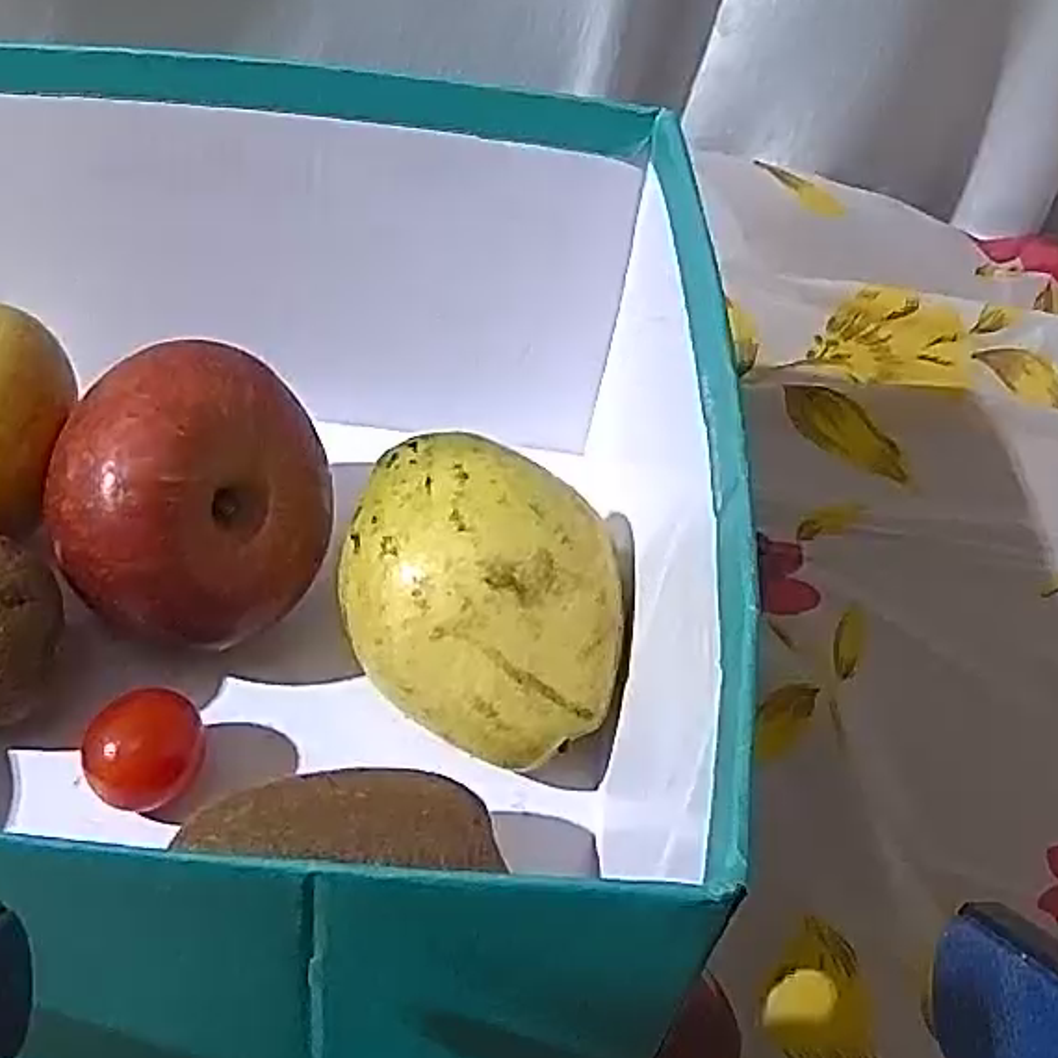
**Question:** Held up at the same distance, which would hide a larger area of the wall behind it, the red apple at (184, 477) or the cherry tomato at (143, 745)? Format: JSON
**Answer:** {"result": "the red apple"}

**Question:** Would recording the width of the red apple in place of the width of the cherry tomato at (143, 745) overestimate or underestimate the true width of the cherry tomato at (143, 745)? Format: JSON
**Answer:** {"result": "overestimate"}

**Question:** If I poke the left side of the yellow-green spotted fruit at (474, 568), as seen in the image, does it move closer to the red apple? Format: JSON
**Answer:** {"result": "no"}

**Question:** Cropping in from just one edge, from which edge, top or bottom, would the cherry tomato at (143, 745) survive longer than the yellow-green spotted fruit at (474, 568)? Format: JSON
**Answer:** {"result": "top"}

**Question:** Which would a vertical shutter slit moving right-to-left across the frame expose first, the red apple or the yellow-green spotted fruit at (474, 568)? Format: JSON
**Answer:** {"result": "the yellow-green spotted fruit"}

